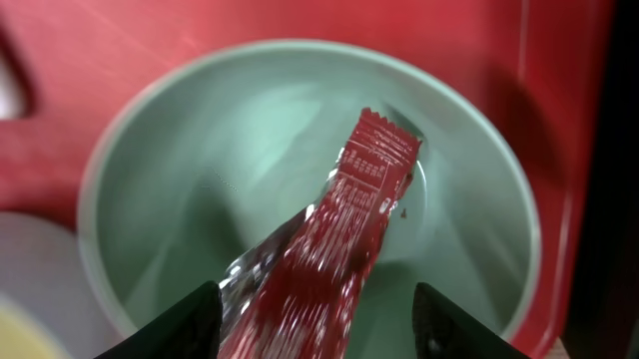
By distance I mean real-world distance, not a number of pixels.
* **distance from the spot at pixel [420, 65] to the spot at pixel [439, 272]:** 7 cm
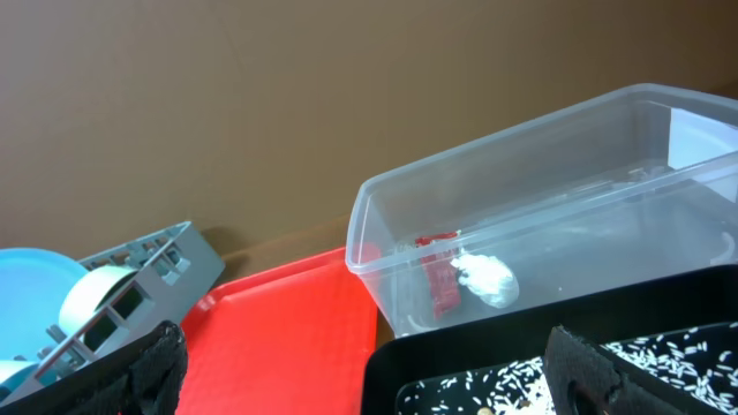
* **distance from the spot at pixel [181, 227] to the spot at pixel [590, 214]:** 61 cm
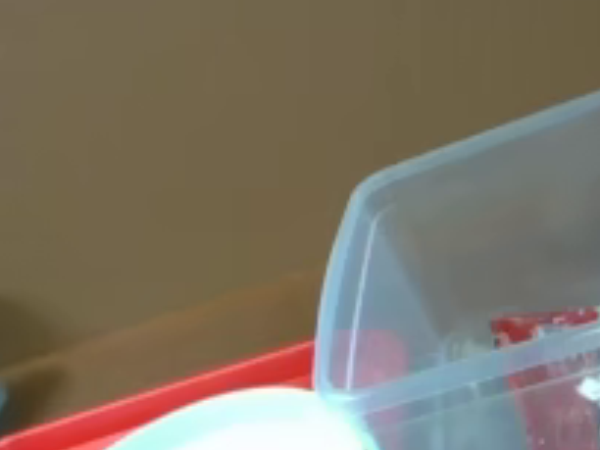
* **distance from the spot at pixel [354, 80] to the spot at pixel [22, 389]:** 32 cm
